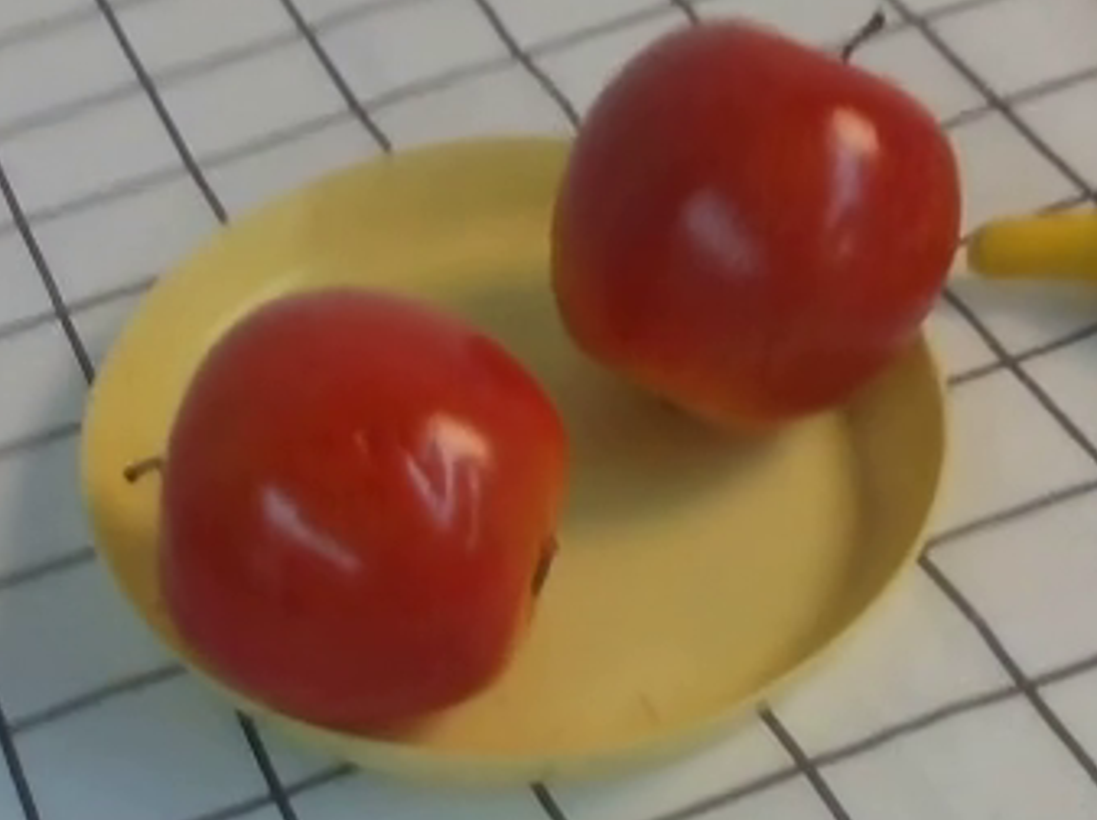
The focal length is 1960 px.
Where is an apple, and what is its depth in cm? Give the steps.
Pixel: (753, 239)
Edges: (751, 23), (759, 427)
Size in the image = sqrt((759 - 751)**2 + (427 - 23)**2) = 404 px
Real size ~ 7.9 cm
Depth = focal length * real size / size in the image = 1960 * 7.9 / 404 = 38.3 cm
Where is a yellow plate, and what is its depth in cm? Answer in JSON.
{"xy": [724, 558], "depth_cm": 41.1}
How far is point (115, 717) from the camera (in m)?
0.41
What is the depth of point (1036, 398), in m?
0.43
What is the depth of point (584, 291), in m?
0.40
